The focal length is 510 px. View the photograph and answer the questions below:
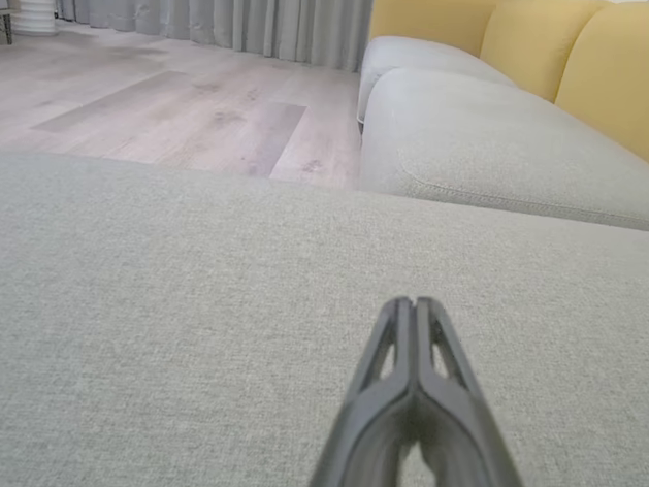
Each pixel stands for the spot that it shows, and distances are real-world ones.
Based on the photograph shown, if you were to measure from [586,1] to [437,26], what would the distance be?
111.4cm

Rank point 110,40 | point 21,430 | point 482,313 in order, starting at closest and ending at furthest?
point 21,430 < point 482,313 < point 110,40

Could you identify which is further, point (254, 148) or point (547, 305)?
point (254, 148)

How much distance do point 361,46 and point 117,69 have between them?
5.467 feet

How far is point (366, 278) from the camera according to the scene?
1.034ft

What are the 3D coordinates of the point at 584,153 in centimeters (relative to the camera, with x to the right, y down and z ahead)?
(43.7, -15.5, 79.8)

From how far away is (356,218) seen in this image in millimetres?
404

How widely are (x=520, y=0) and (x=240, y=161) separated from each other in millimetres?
1511

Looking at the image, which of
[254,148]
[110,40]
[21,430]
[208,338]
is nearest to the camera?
[21,430]

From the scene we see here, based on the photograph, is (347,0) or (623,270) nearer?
(623,270)

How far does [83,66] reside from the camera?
249.1 centimetres

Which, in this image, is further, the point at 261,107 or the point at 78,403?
the point at 261,107

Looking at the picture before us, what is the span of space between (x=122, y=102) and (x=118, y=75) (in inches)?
18.48

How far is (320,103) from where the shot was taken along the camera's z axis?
253.9 centimetres

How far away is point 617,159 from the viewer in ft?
2.720

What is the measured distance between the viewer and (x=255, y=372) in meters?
0.236

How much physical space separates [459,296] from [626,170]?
63.2cm

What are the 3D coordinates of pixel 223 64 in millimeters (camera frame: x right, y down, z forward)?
(-566, -1029, 3083)

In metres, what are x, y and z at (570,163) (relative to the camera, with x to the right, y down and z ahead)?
(0.380, -0.127, 0.739)

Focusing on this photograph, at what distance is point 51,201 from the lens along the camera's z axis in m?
0.382

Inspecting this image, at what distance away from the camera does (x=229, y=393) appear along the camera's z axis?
0.226 meters

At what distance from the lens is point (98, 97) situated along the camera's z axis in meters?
2.064
